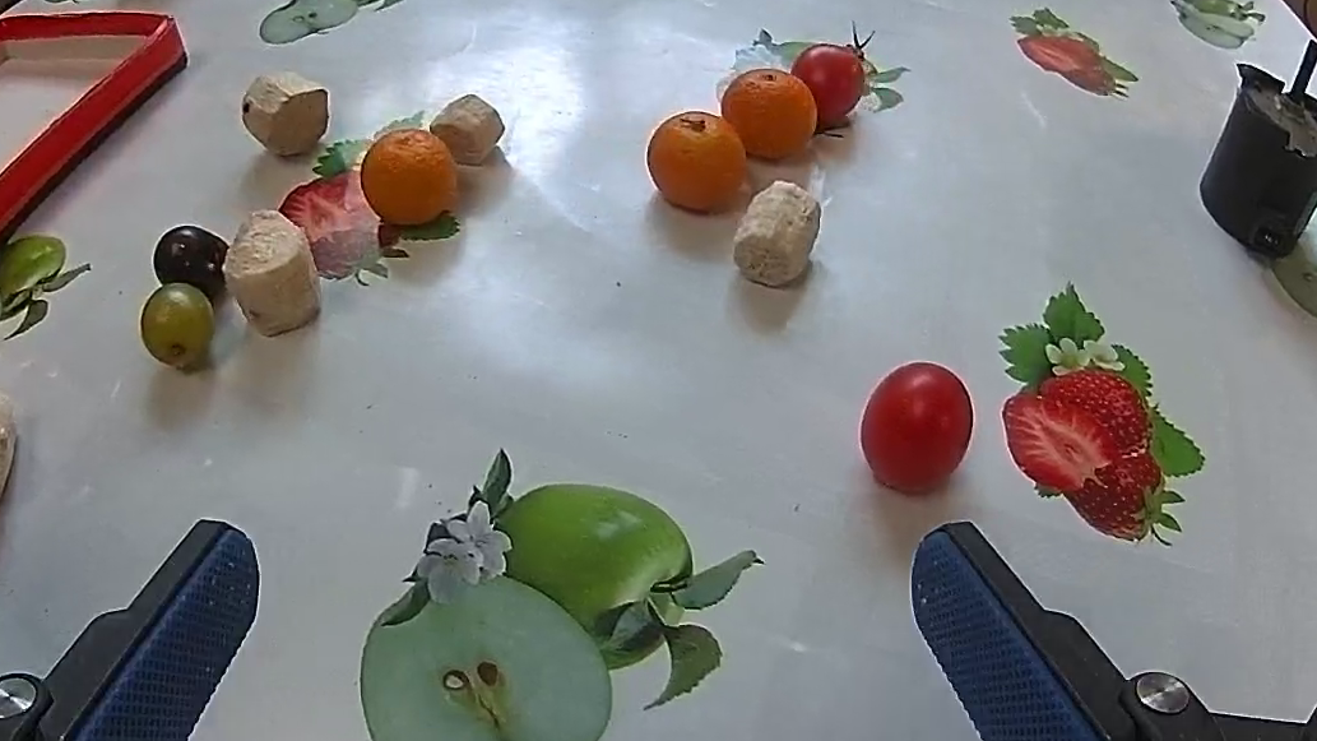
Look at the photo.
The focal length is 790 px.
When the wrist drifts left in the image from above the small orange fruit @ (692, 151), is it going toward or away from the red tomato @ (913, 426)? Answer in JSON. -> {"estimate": "away from"}
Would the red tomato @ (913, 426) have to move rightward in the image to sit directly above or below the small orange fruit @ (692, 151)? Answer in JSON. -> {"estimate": "no"}
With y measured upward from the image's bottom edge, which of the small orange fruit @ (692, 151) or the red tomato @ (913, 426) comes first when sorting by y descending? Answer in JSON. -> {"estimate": "the small orange fruit"}
